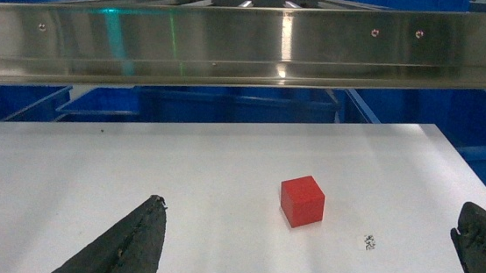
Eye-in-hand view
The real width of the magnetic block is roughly 51 mm.
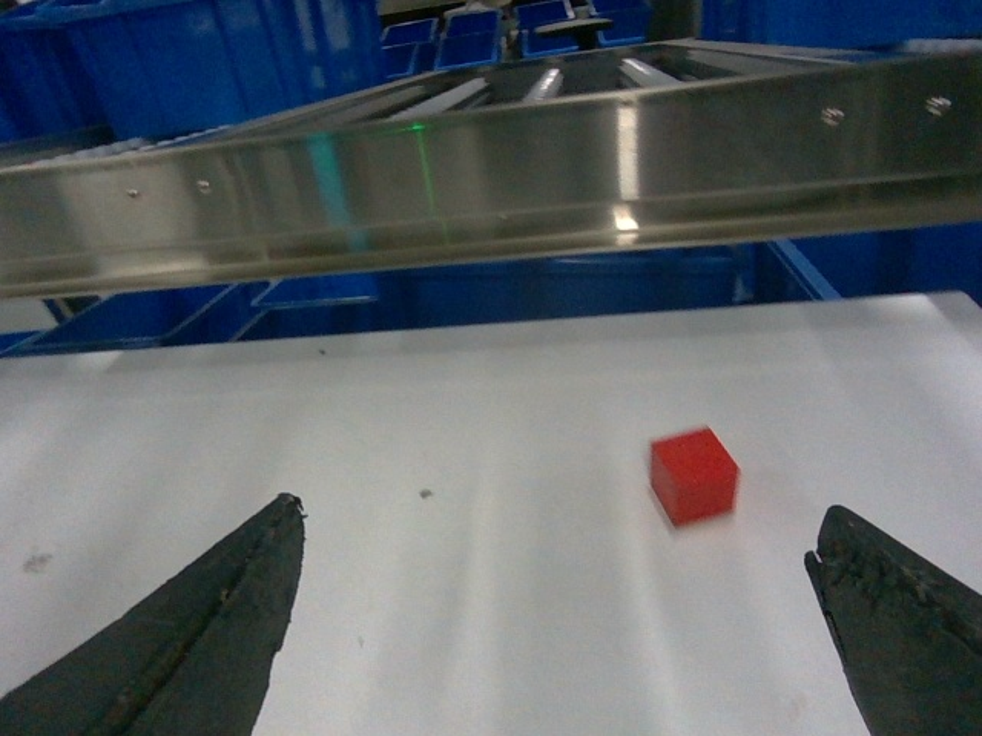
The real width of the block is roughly 49 mm.
